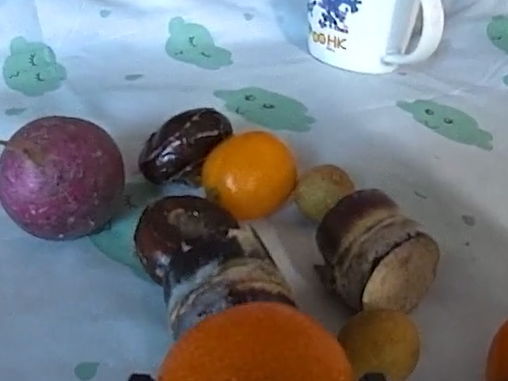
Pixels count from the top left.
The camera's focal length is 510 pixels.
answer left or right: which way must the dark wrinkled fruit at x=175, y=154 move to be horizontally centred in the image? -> right
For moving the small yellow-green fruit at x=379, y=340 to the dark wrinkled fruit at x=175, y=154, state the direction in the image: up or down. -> up
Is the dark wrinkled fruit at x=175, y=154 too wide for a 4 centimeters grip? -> no
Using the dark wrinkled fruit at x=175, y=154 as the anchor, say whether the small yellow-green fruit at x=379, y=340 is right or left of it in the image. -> right
